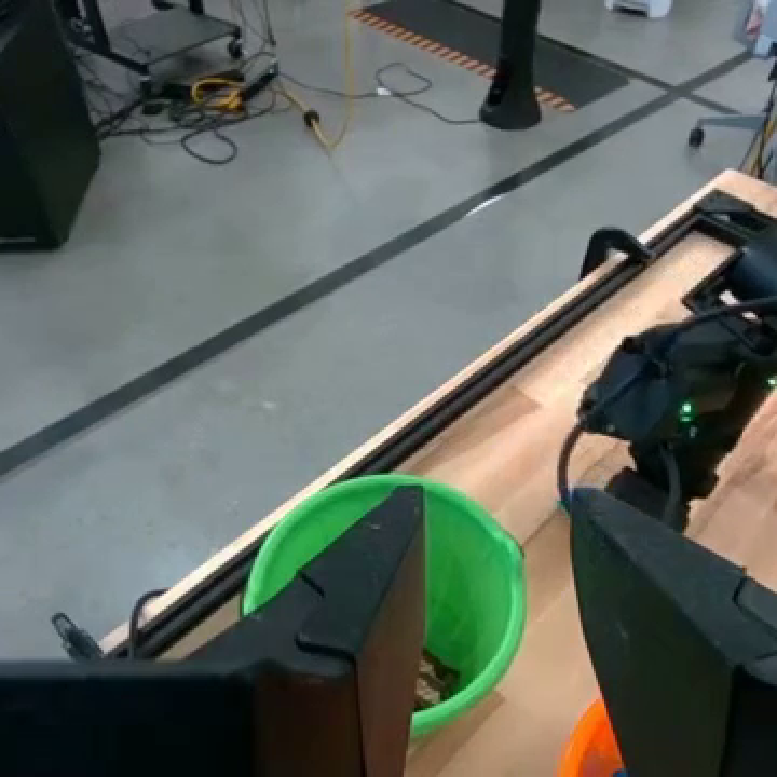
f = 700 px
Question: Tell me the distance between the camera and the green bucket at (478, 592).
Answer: The depth is 47.1cm.

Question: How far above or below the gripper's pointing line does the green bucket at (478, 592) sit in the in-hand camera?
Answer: About 23.0cm down.

